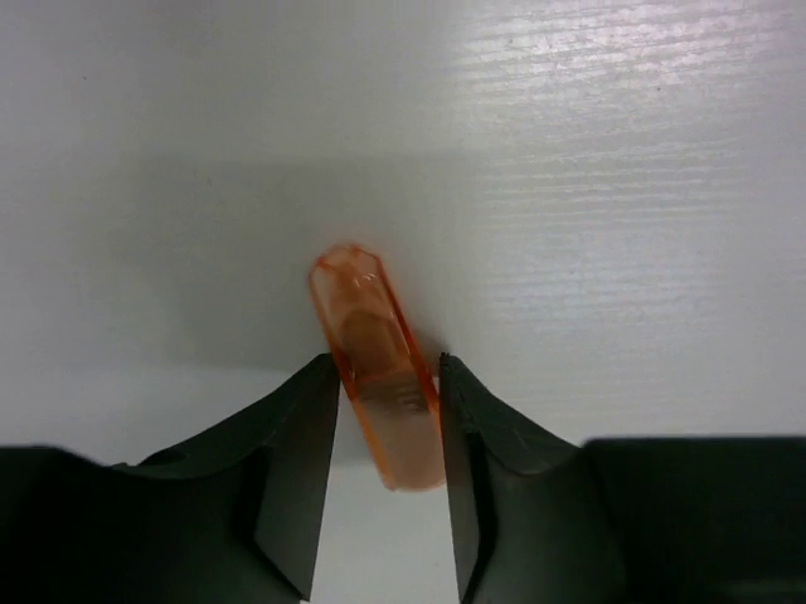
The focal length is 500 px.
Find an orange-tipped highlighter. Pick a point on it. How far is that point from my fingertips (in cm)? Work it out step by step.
Where the fingertips would meet: pixel (385, 364), depth: about 14.9 cm
Orange-tipped highlighter: pixel (384, 371), depth: about 14.1 cm
Ahead = object depth - fingertip depth = 14.1 - 14.9 = -0.8 cm
Right of the fingertips: about 0.0 cm
Down from the fingertips: about 0.1 cm
Distance = sqrt(ahead^2 + right^2 + down^2) = sqrt((-0.8)^2 + 0.0^2 + 0.1^2) = 0.8 cm
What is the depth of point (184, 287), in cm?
13.8
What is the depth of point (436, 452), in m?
0.152
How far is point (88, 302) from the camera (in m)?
0.140
